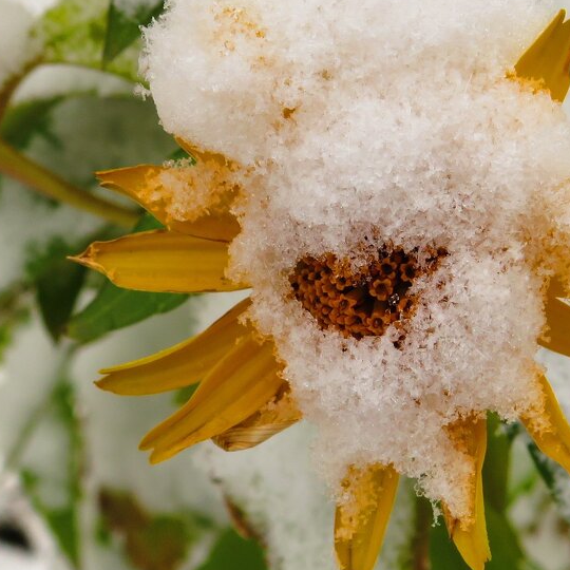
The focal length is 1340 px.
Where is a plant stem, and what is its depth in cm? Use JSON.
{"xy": [48, 183], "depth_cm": 17.1}
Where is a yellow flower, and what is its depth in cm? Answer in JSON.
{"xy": [385, 311], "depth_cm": 12.1}
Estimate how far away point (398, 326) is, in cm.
12.0
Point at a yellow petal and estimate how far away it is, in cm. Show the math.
Location: (162, 262)
Endpoints: (71, 258), (244, 287)
Span in pixels = √((244 - 71)² + (287 - 258)²) = 175 px
Real span ≈ 1.7 cm
Distance from the camera = focal length · real span / span in pixels = 1340 · 1.7 / 175 = 13.0 cm
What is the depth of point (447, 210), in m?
0.118
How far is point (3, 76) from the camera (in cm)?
16.3
